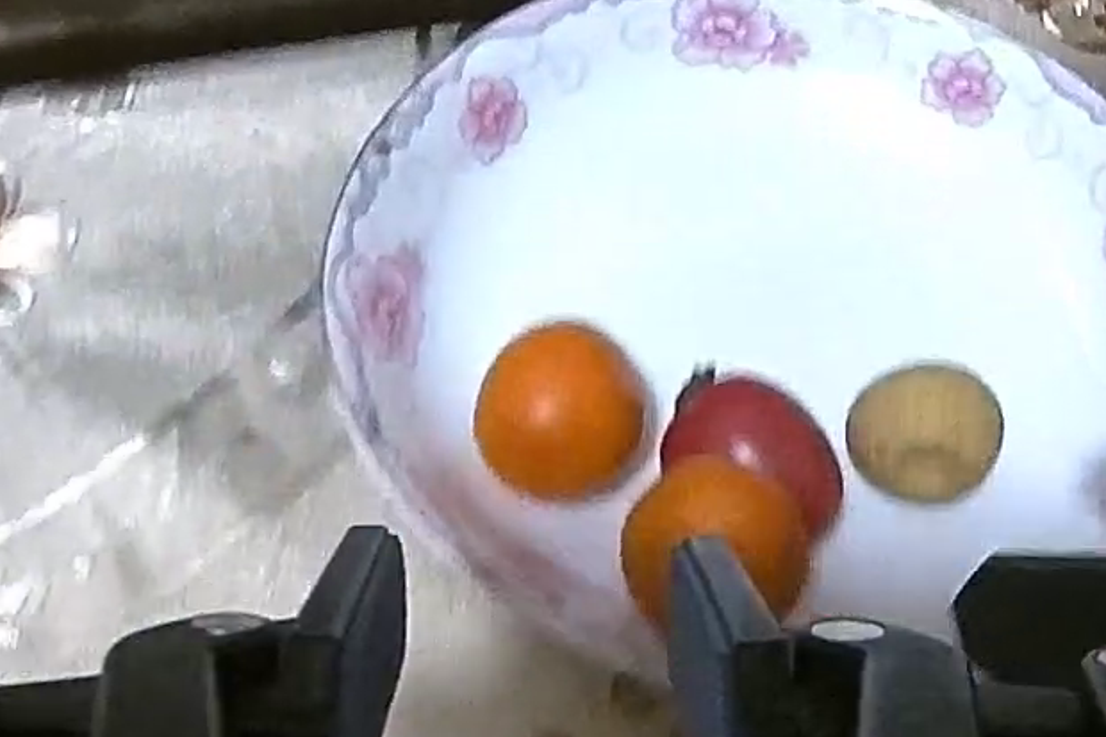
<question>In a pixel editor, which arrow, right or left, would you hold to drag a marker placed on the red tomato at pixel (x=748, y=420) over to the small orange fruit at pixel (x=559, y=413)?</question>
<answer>left</answer>
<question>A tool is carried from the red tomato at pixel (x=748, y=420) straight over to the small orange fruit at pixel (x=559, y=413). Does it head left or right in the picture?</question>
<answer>left</answer>
